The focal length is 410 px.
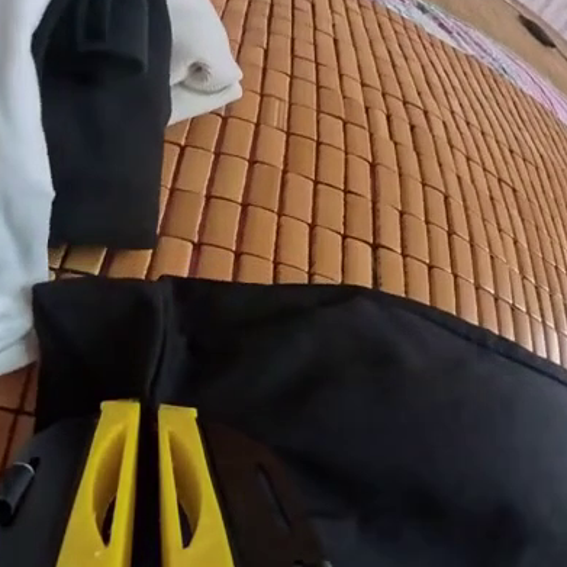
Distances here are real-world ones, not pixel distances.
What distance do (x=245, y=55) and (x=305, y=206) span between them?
0.630ft

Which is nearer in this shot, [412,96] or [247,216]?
[247,216]

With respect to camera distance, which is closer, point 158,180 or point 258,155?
point 158,180

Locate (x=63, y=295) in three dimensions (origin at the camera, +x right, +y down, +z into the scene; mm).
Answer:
(-97, 2, 165)

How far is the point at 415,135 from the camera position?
42.7 centimetres

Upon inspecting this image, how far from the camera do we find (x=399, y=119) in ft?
1.407

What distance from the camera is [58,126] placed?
6.90 inches

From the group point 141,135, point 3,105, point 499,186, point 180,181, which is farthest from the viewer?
point 499,186

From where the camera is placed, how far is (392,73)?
1.587ft

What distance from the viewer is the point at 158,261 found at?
247 millimetres

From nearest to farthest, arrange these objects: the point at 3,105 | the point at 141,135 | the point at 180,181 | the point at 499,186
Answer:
the point at 3,105 → the point at 141,135 → the point at 180,181 → the point at 499,186

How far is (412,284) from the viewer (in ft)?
1.055

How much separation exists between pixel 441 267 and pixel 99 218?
26.9cm

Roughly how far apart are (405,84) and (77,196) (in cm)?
43.1

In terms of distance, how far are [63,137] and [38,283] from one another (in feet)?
0.250

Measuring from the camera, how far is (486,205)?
42.4 cm

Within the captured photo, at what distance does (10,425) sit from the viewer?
17.1 cm

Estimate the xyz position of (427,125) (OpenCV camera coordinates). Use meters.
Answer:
(0.163, -0.177, 0.445)

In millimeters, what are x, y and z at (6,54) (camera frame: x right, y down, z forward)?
(-79, -80, 103)

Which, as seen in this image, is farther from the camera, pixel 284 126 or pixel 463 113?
pixel 463 113

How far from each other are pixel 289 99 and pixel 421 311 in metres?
0.220

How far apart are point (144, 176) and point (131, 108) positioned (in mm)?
37

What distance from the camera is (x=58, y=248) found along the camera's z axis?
0.225 m
